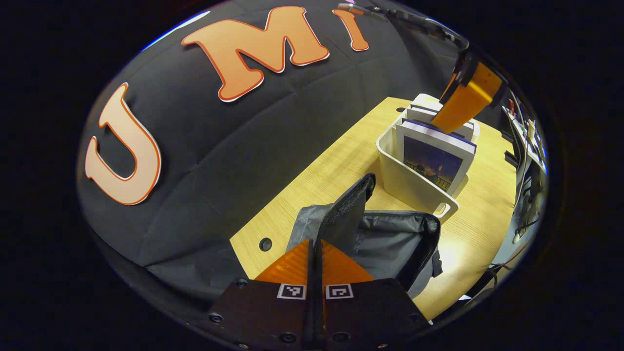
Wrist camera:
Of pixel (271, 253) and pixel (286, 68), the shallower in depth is pixel (286, 68).
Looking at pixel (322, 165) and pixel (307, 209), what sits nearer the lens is pixel (307, 209).
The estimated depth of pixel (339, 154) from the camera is 23.9 in.
